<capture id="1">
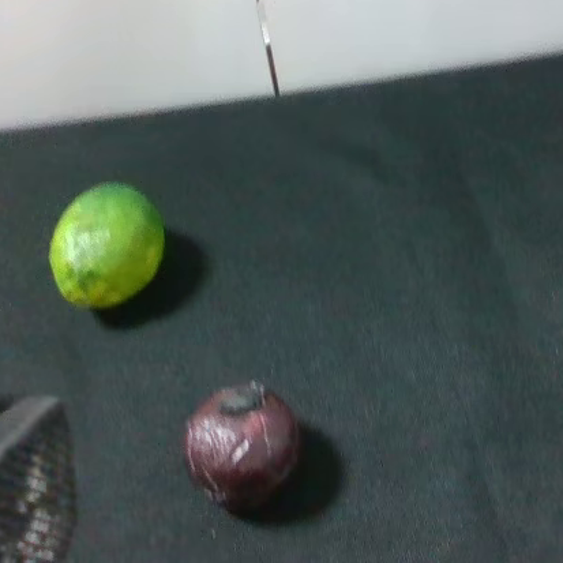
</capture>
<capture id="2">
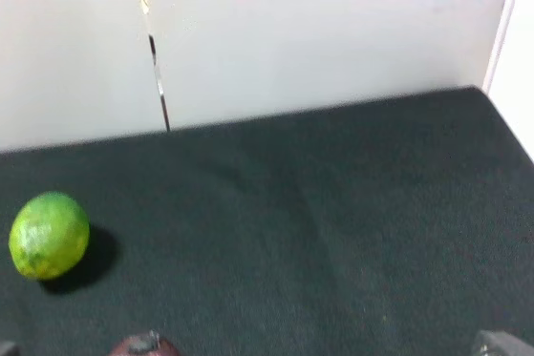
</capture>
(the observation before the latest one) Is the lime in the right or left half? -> left
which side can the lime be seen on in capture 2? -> left
